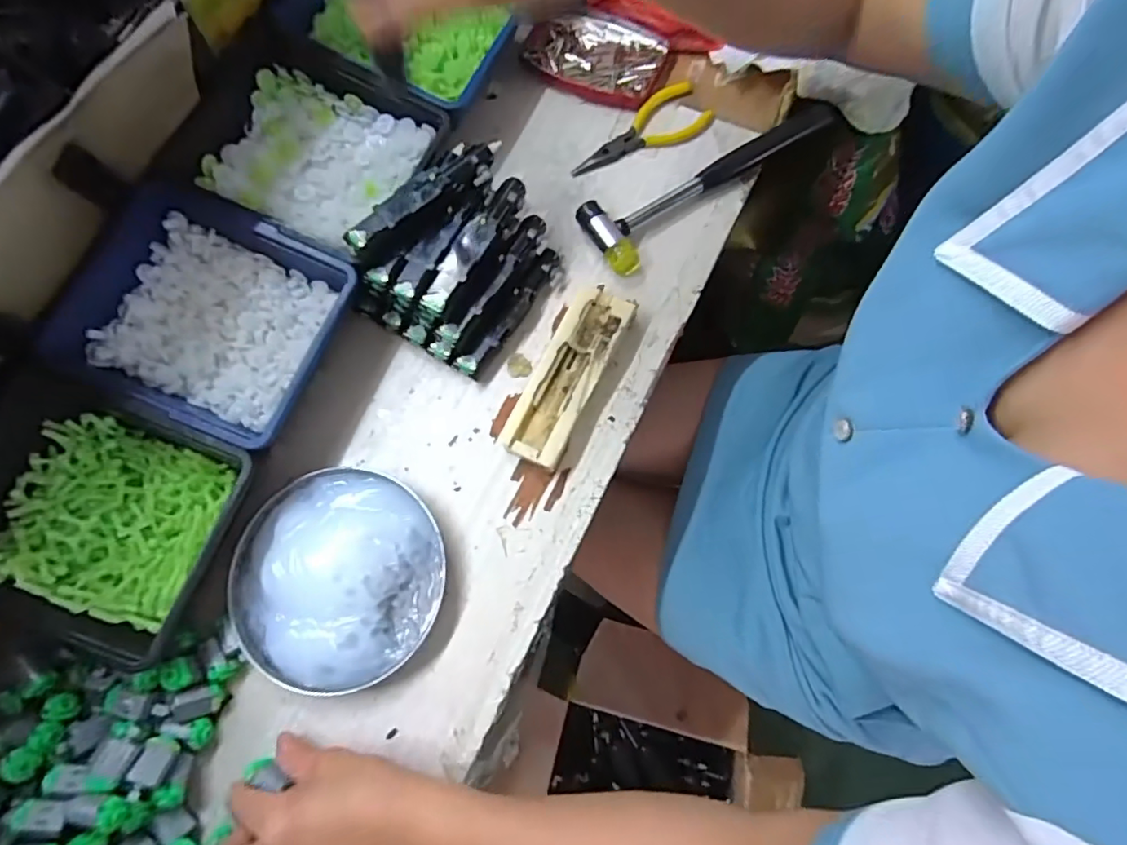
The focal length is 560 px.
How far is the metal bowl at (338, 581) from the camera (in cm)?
38.4
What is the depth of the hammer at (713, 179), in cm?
46.0
